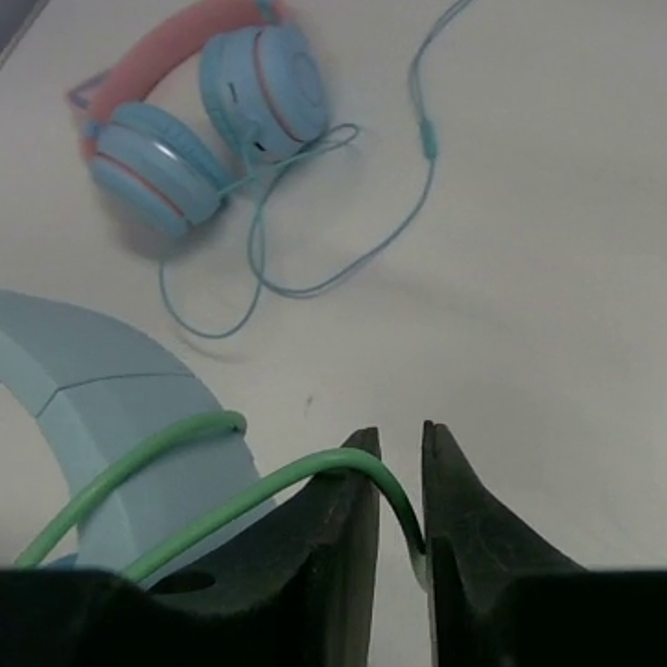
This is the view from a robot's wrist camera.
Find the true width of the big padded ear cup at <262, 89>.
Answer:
7.1 cm or so.
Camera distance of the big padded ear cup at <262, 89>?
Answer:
Estimated at 41.2 cm.
